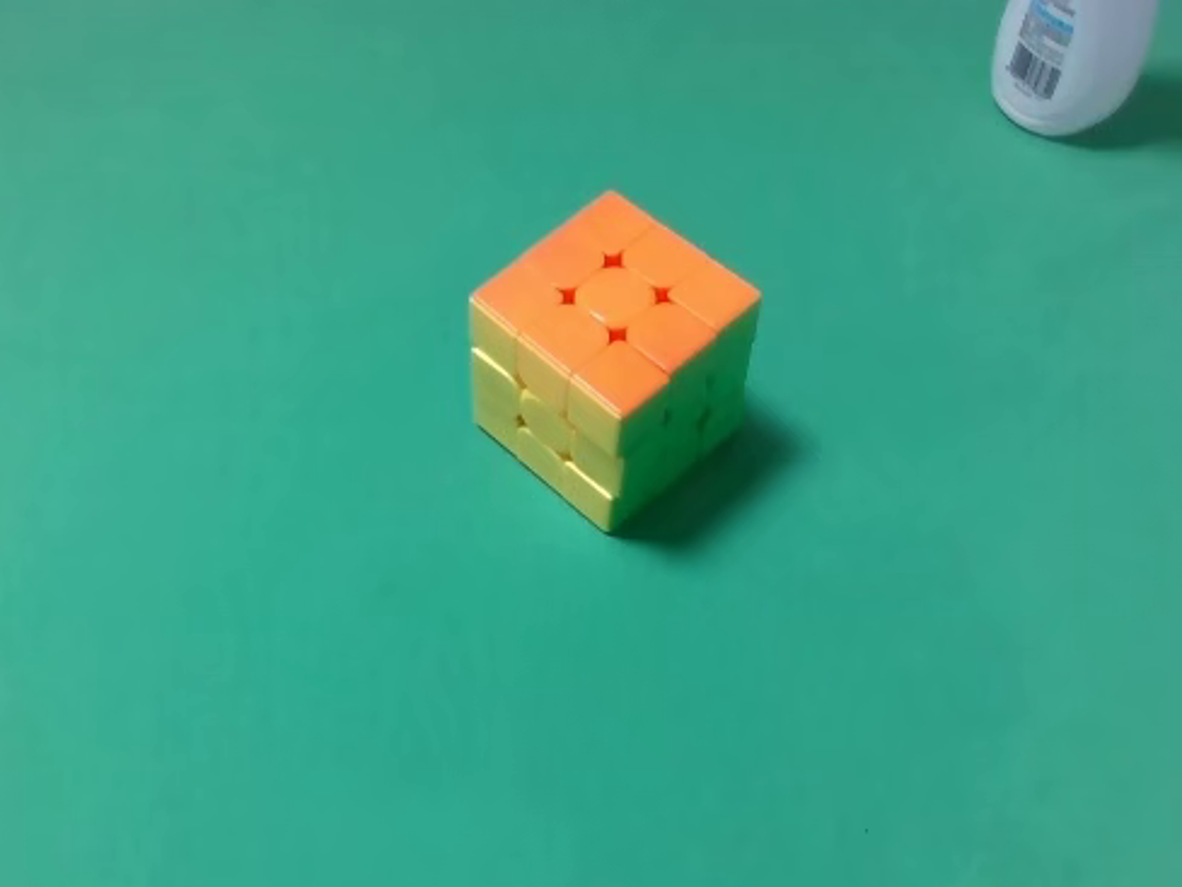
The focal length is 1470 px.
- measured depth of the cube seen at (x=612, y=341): 38.4 cm.
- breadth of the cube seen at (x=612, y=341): 8.1 cm.
